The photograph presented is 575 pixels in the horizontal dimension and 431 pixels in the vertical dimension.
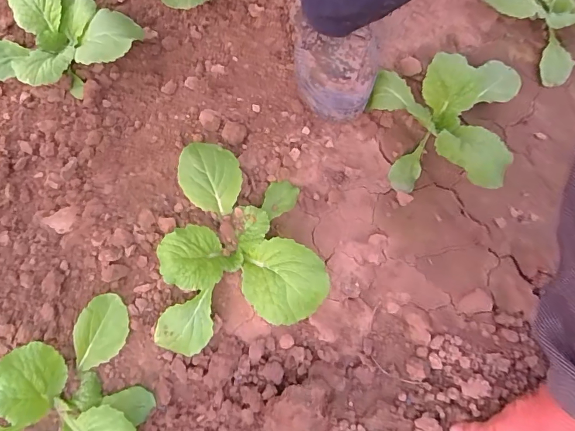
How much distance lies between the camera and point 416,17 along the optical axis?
1.865 ft

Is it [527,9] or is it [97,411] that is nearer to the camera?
[97,411]

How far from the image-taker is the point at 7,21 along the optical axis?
539mm

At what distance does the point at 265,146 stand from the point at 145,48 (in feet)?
0.744

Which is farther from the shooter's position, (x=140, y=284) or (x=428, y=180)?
(x=428, y=180)

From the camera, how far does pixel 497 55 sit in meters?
0.567

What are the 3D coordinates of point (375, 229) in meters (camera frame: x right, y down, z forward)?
(0.105, 0.015, 0.512)

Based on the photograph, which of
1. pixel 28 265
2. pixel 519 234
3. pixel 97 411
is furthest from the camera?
pixel 519 234

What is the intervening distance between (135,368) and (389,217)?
1.140ft

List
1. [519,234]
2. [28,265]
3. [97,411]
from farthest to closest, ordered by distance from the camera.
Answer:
1. [519,234]
2. [28,265]
3. [97,411]

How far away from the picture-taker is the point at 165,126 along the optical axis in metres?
0.501

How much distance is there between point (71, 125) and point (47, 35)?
0.142 m

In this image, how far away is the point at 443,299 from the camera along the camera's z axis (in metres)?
0.496

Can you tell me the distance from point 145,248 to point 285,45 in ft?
1.087

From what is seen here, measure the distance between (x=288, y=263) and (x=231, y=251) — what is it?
7.6 centimetres

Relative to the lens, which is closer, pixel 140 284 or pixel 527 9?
pixel 140 284

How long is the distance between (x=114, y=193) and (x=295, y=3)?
331 mm

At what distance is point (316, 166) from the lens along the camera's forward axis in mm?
524

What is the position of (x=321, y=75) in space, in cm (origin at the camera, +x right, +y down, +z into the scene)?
(4.0, -17.3, 48.9)

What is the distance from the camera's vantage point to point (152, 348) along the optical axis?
460mm

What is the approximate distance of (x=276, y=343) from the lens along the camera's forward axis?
0.469m

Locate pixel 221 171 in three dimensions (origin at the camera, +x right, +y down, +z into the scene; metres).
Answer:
(-0.079, -0.053, 0.463)

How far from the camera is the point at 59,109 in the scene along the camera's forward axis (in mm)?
502
